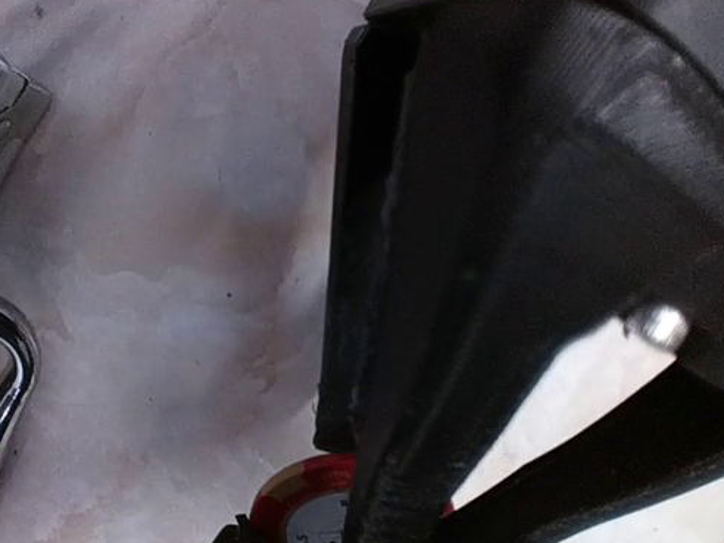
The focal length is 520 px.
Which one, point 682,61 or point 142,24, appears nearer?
point 682,61

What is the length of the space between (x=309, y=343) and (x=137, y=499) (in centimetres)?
6.9

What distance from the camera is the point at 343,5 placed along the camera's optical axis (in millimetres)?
126

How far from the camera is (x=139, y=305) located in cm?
12.6

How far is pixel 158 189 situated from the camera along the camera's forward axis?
0.125 m

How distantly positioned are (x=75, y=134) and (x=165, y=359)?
2.59 inches

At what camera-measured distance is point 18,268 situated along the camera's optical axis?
0.123 metres

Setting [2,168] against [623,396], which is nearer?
[2,168]

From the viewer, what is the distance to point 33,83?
0.372ft

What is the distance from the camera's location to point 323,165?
0.420 ft

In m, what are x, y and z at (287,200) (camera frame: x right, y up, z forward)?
(-0.018, 0.018, 0.128)

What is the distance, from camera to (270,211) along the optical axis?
0.419 feet

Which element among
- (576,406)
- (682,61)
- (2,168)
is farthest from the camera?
(576,406)

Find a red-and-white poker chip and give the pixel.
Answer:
(302,524)

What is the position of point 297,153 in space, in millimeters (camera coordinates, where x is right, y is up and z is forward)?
(-16, 29, 127)

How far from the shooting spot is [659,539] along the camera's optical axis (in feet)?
0.468

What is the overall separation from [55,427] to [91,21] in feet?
0.380

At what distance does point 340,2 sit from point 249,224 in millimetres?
64
